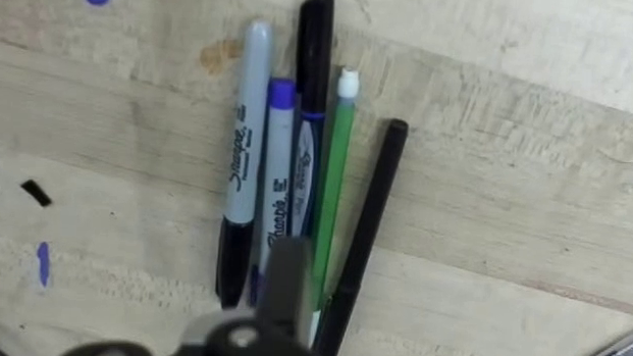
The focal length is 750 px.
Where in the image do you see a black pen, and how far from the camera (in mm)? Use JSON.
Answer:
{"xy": [370, 218], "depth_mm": 315}

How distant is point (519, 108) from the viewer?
29.1 centimetres

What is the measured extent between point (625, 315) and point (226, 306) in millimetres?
184

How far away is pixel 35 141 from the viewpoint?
1.047 ft

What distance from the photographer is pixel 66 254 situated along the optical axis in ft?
1.138

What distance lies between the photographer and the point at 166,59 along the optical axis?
0.295 m

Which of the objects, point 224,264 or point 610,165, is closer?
point 610,165

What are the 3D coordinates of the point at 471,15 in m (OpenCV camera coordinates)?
(0.058, -0.060, 0.275)

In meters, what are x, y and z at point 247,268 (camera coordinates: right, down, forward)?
(-0.030, 0.040, 0.333)

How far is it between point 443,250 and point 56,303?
183 millimetres

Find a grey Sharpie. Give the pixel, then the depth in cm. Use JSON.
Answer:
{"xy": [245, 126], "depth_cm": 29.4}

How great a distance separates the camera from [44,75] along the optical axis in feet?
0.997

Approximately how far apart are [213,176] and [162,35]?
0.207 feet

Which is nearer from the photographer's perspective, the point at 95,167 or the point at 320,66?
the point at 320,66

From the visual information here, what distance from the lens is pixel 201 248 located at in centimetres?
33.8

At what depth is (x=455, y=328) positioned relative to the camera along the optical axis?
1.144 ft

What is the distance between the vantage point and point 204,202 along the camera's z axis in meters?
0.326

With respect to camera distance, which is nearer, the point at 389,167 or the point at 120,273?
the point at 389,167

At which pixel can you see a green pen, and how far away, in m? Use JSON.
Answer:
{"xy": [332, 192], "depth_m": 0.310}

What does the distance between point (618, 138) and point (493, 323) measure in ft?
0.348
